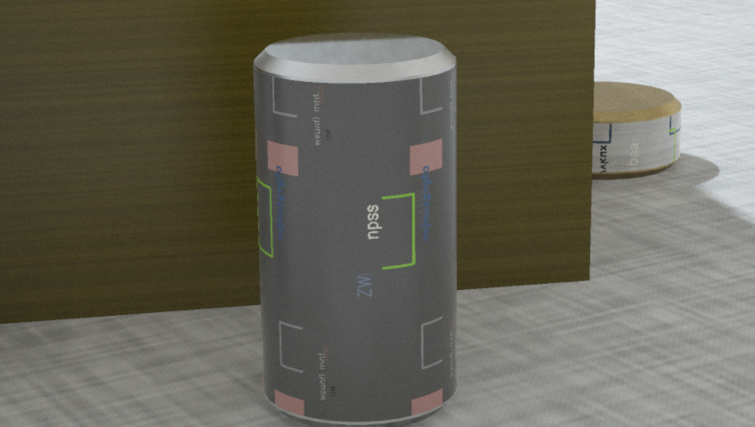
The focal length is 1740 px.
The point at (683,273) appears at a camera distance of seven hundred twenty-nine millimetres.
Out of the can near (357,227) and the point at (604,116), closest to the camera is the can near (357,227).
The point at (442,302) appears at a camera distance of five hundred seventy millimetres.
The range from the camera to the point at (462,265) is seven hundred eight millimetres.
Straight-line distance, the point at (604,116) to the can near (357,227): three hundred forty-six millimetres.
